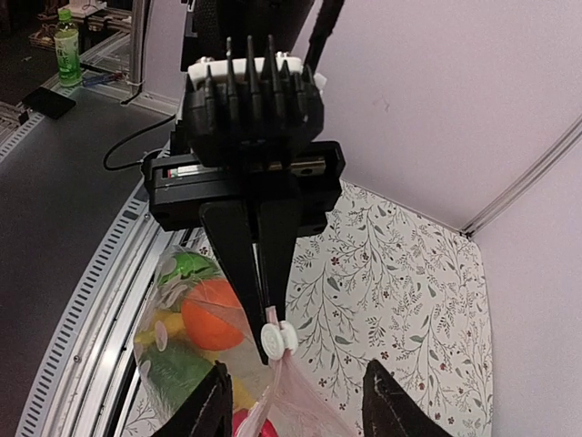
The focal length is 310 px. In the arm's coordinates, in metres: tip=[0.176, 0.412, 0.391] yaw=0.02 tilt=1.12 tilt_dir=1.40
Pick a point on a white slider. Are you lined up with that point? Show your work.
White slider: at (280, 340)
Going straight down, the gripper lands at: (203, 403)
Gap right in the image ≈ 0.002 m
Gap up in the image ≈ 0.018 m
Image right, in the arm's axes = (cos(yaw), sin(yaw)) = (cos(0.02), sin(0.02)) = (1.000, 0.020)
Image up, in the arm's axes = (-sin(yaw), cos(yaw)) = (-0.020, 1.000)
Move = gap right · image right + gap up · image up = 0.002 · (1.000, 0.020) + 0.018 · (-0.020, 1.000) = (0.002, 0.018) m
New position = tip + move = (0.176, 0.412) + (0.002, 0.018) = (0.178, 0.430) m
Distance to move = √(0.002² + 0.018²) = 0.018 m
Lined up (within 0.02 m)? 0.018 < 0.02, so yes
